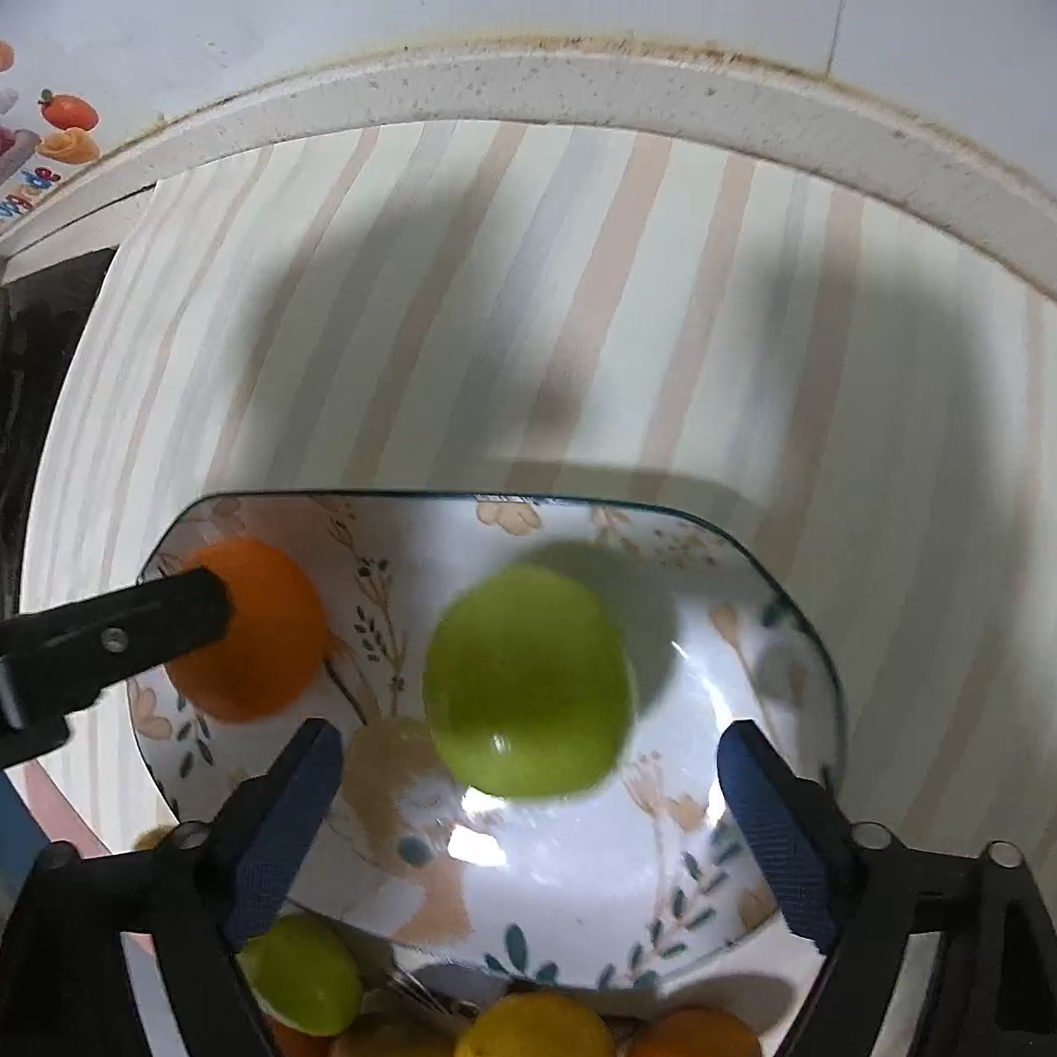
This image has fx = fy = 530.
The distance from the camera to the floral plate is one hundred forty-nine millimetres.
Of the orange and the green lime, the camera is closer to the green lime.
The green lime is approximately fifty millimetres in width.
